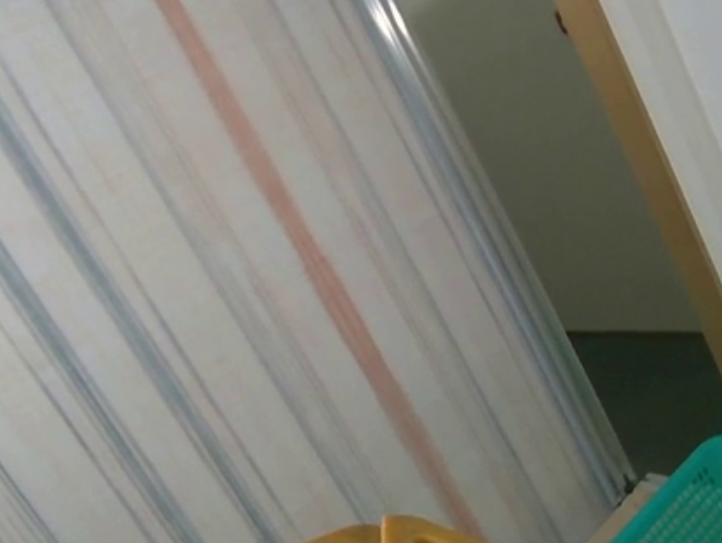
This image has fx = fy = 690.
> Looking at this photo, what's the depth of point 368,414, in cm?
Around 87.1 cm.
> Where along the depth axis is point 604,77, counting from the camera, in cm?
77.7 cm, roughly.
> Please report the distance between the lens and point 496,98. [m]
3.077 m, roughly.
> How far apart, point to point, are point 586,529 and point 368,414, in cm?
About 41.5 cm, straight-line.
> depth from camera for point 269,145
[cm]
The depth is 83.8 cm.
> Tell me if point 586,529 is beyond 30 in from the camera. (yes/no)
Yes.
